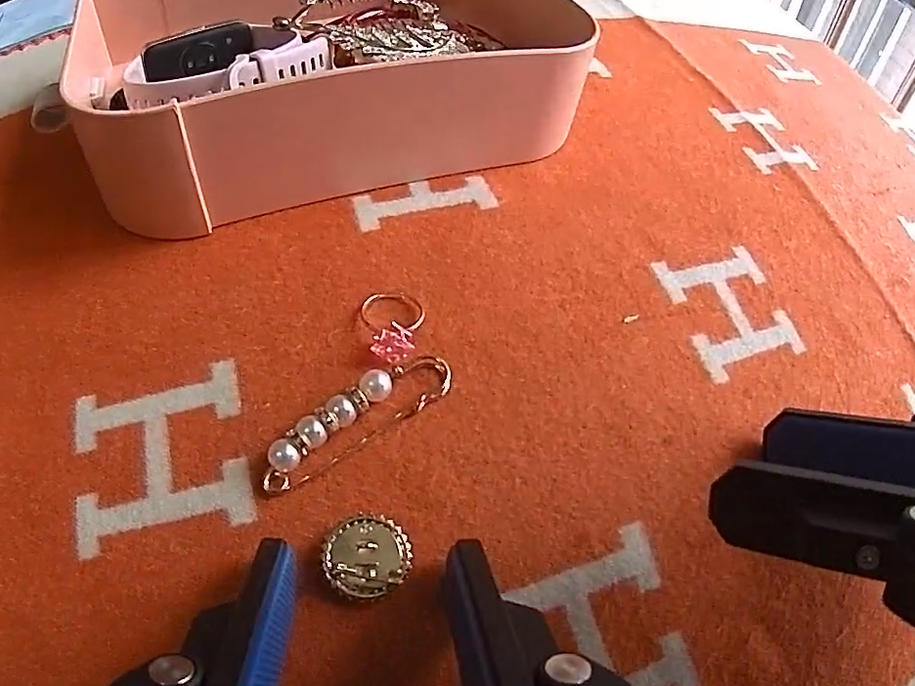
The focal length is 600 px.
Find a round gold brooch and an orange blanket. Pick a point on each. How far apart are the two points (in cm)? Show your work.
Round gold brooch: pixel (367, 557), depth: about 12.5 cm
Orange blanket: pixel (584, 324), depth: about 16.0 cm
Offset across the image: about 8.1 cm
Depth offset = 16.0 - 12.5 = 3.5 cm
Distance = sqrt(offset across the image^2 + depth offset^2) = sqrt(8.1^2 + 3.5^2) = 8.8 cm
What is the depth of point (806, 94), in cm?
24.2
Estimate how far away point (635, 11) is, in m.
0.269
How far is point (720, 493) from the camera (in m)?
0.109
